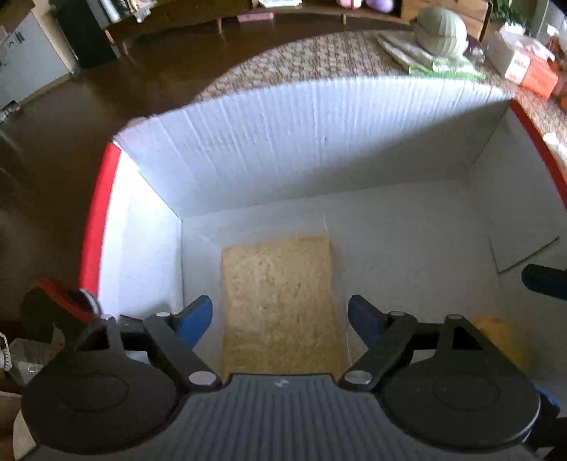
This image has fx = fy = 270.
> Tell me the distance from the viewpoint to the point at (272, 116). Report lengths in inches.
About 5.5 inches
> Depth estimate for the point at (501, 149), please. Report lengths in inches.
About 5.5 inches
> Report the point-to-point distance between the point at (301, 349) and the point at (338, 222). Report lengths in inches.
About 3.9 inches
